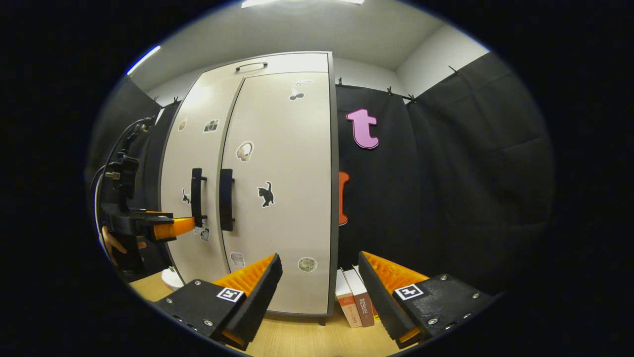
What is the distance between the camera and the surface at (442, 161)? Tell me briefly. Around 68.0 centimeters.
How far away does the surface at (276, 230) sit from the point where this was shot? Tell me briefly. Somewhere near 33.4 centimeters.
whether the surface at (383, 81) is farther from the viewer than the surface at (364, 195)
True or false? True
I'm trying to tell which is farther from the camera, the surface at (423, 137) or the surface at (304, 188). Tell me briefly. The surface at (423, 137) is the farther one.
At what distance from the camera does the surface at (407, 192) appear? Tell me briefly. 82.2 centimeters, roughly.
The surface at (423, 137) is how far from the surface at (364, 195)? Tell me briefly. Best guess: 60.7 centimeters.
